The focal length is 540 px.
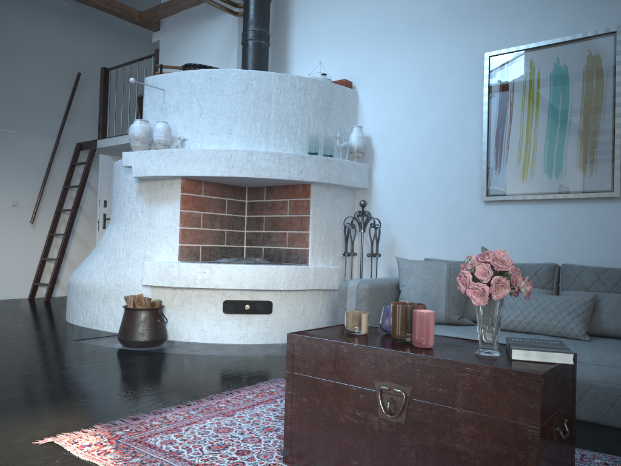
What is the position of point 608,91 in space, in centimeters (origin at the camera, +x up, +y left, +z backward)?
(99, -208, -375)

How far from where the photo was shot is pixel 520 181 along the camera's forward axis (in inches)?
161

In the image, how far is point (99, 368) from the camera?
3.44m

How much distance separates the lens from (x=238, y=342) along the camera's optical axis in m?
4.47

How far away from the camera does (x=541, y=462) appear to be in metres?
1.48

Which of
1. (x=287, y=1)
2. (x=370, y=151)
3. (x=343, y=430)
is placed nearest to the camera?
(x=343, y=430)

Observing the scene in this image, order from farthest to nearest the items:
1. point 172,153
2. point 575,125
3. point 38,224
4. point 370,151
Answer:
point 38,224
point 370,151
point 172,153
point 575,125

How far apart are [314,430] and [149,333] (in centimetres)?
254

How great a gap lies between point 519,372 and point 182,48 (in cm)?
599

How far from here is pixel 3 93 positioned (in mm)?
7106

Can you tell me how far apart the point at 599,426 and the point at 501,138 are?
2328 millimetres

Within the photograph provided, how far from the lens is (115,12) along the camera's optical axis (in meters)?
6.30

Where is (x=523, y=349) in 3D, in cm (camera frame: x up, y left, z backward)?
(-36, -66, -167)

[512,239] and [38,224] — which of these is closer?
[512,239]

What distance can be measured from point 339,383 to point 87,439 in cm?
109

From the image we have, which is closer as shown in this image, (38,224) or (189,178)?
(189,178)

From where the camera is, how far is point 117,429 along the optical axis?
232 centimetres

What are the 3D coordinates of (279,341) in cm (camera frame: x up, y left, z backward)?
(-92, 26, -455)

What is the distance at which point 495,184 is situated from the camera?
4.22 m

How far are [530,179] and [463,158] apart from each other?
0.58 metres

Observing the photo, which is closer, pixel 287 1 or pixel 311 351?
pixel 311 351

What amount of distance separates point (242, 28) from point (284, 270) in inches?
118

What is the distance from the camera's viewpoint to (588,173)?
3809 mm
